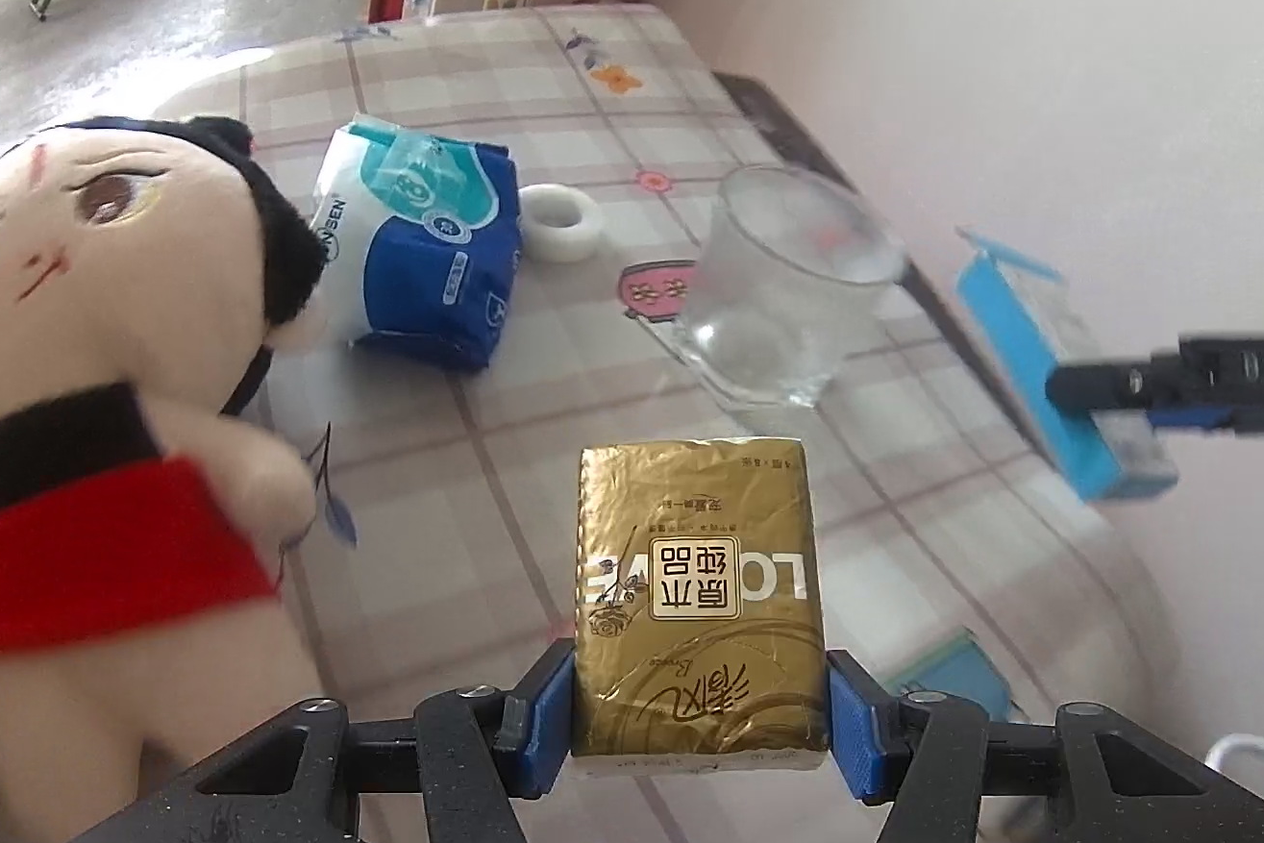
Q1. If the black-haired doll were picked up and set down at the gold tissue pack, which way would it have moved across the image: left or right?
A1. right

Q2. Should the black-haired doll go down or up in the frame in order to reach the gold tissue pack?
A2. down

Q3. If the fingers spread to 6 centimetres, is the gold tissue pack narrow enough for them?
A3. yes

